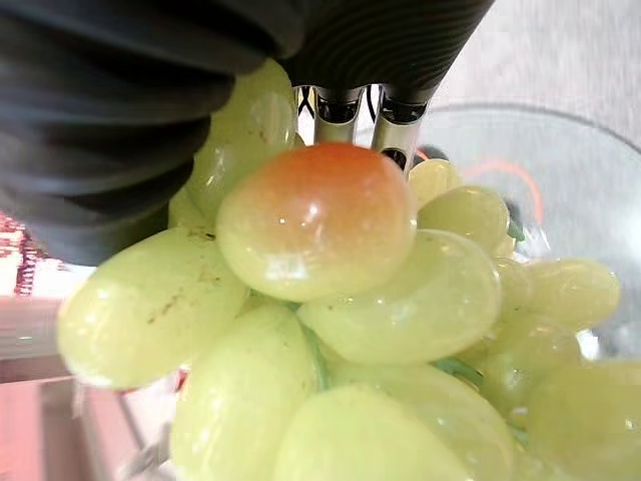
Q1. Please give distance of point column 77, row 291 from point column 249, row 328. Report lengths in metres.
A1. Approximately 0.036 m

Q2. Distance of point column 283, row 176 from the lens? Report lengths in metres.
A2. Approximately 0.063 m

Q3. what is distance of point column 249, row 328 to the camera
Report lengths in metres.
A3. Approximately 0.072 m

